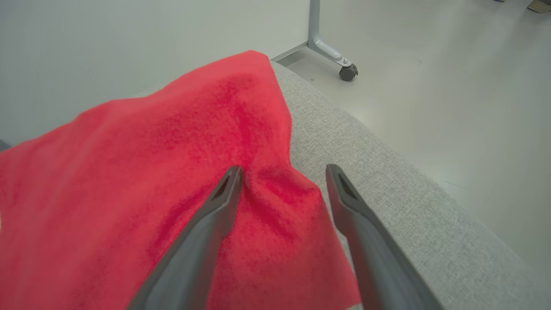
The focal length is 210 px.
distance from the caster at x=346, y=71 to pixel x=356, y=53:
17.5 centimeters.
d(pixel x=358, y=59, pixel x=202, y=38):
63.5 centimeters.
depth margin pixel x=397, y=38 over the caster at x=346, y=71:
14.5 centimeters.
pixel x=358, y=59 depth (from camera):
87.0 centimeters.
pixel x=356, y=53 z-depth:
89.0 centimeters.
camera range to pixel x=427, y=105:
74.4 centimeters.
